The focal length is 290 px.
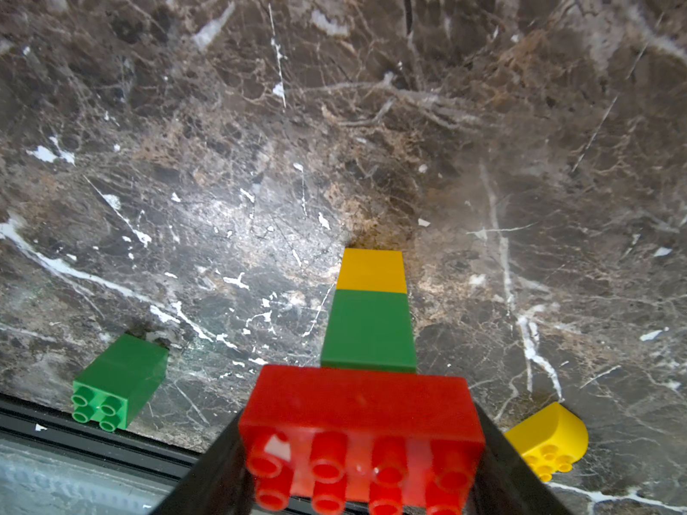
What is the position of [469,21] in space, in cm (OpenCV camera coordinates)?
(5.0, -8.7, 11.1)

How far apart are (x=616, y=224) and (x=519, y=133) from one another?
0.229ft

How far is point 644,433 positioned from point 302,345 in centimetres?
25.7

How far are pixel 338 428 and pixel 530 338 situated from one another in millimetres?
154

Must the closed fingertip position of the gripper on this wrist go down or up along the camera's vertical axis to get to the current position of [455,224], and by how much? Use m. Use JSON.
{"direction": "up", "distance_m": 0.066}

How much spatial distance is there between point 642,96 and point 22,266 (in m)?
0.344

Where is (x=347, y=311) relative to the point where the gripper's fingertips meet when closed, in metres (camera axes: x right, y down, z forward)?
(-0.005, -0.030, 0.020)

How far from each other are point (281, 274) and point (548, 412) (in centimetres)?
20.4

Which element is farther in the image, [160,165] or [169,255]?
[169,255]

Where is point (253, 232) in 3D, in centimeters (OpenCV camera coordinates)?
(-5.0, -1.3, 16.3)

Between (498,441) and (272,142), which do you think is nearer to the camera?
(498,441)

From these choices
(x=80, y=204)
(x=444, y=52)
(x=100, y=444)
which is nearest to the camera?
(x=444, y=52)

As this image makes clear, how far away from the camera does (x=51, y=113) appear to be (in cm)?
14.8

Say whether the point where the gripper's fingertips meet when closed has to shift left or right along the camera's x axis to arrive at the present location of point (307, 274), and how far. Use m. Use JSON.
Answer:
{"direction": "left", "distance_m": 0.027}

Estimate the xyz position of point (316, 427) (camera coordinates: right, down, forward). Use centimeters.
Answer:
(-0.7, 4.1, 7.5)

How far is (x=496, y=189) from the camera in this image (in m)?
0.138

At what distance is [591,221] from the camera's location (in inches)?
5.46

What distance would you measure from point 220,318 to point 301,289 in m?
0.061

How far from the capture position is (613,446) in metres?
0.209

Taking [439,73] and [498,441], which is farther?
[439,73]

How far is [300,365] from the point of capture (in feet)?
0.675

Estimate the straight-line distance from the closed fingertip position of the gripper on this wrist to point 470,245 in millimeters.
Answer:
101

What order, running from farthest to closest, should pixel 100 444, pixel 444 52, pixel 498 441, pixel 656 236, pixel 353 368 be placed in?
pixel 100 444 → pixel 656 236 → pixel 444 52 → pixel 353 368 → pixel 498 441

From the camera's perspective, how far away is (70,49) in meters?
0.134

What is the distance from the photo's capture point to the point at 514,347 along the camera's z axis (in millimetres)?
178

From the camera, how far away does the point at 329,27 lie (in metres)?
0.118

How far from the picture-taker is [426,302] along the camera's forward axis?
171 mm
